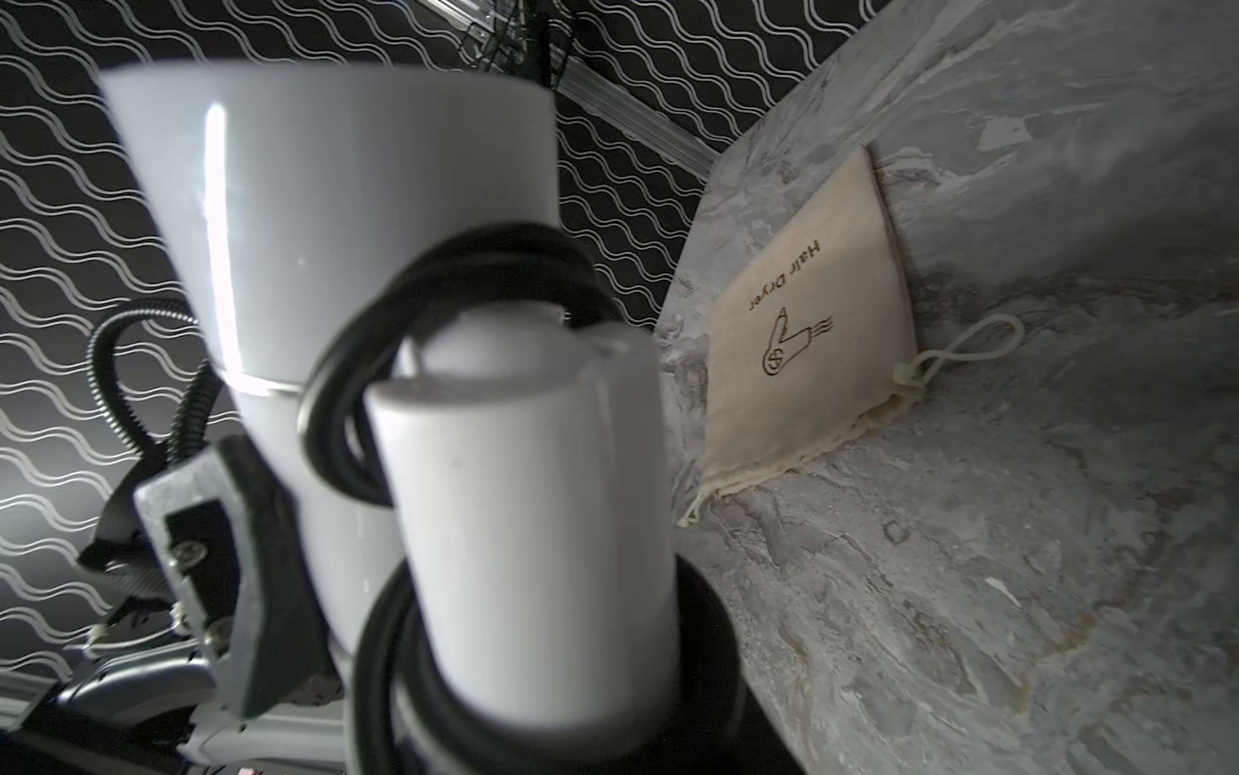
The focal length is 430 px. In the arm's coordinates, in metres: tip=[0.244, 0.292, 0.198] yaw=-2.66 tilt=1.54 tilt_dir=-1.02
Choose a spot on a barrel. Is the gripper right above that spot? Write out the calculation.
Barrel: at (336, 201)
Where the gripper would land: below the image
Offset right in the image ≈ 0.056 m
Offset up in the image ≈ 0.004 m
Image right, in the arm's axes = (cos(yaw), sin(yaw)) = (cos(-2.66), sin(-2.66)) = (-0.886, -0.463)
Image up, in the arm's axes = (-sin(yaw), cos(yaw)) = (0.463, -0.886)
Move = offset right × image right + offset up × image up = 0.056 × (-0.886, -0.463) + 0.004 × (0.463, -0.886) = (-0.048, -0.029) m
Goal = tip + move = (0.244, 0.292) + (-0.048, -0.029) = (0.196, 0.263) m
Distance to move = √((-0.048)² + (-0.029)²) = 0.056 m
Lined up (within 0.02 m)? 0.056 ≥ 0.02, so no
